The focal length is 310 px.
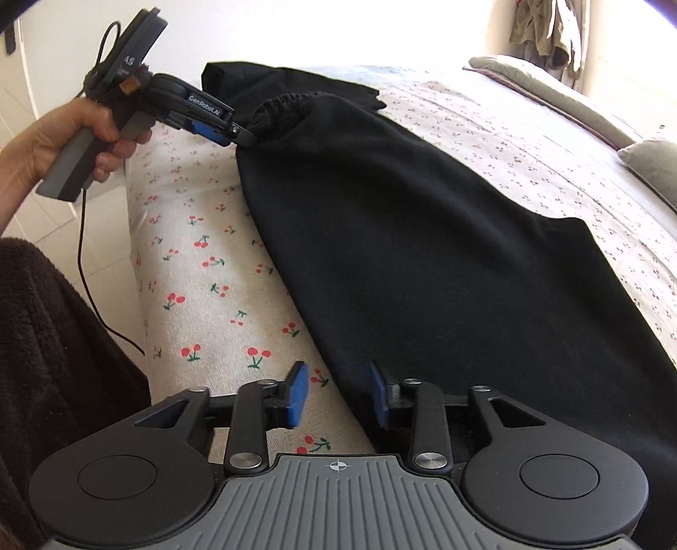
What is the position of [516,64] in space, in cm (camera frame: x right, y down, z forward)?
(75.7, -98.2, 93.3)

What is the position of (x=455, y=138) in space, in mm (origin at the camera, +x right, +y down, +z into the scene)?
(181, -243, 434)

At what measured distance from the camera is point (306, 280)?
0.21m

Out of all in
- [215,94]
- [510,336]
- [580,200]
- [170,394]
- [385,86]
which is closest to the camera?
[170,394]

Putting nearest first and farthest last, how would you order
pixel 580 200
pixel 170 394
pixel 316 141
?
pixel 170 394 → pixel 316 141 → pixel 580 200

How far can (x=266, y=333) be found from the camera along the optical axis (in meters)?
0.20

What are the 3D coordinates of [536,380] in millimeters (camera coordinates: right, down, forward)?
(129, 58, 174)

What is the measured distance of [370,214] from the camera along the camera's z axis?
0.830ft

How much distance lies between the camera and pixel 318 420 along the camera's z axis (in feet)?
0.53

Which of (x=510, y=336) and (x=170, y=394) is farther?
(x=510, y=336)

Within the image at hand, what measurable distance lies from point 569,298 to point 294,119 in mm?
327

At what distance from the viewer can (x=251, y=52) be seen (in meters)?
1.01

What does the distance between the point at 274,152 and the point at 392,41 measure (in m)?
1.60

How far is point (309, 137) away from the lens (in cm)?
29.2

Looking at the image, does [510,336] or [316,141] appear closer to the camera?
[510,336]

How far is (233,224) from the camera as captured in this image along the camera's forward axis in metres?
0.27

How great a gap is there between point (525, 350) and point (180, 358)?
228 millimetres

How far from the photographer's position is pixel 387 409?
0.304 feet

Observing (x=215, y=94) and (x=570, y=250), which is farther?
(x=215, y=94)

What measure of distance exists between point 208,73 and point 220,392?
525 mm

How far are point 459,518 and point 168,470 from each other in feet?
0.18

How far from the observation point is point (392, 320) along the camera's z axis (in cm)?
19.7

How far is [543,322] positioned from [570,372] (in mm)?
45
